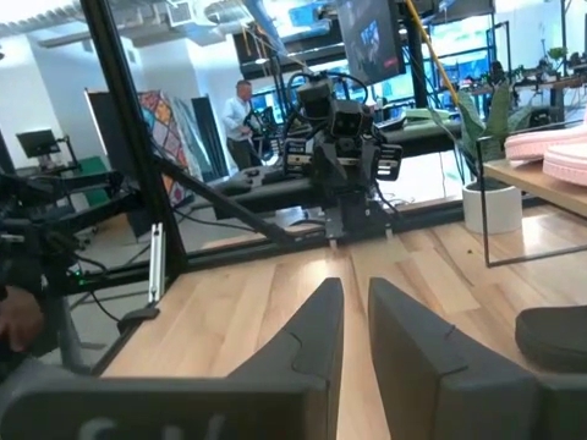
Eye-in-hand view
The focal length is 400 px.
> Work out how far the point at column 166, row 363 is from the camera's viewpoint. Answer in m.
0.489 m.
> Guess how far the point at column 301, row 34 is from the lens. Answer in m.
Estimated at 3.431 m.
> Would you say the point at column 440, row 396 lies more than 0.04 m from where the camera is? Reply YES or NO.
YES.
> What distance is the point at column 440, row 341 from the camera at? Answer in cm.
6.7 cm or so.
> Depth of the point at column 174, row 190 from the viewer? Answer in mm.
That's 771 mm.
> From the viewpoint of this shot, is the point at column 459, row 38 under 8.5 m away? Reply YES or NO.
YES.
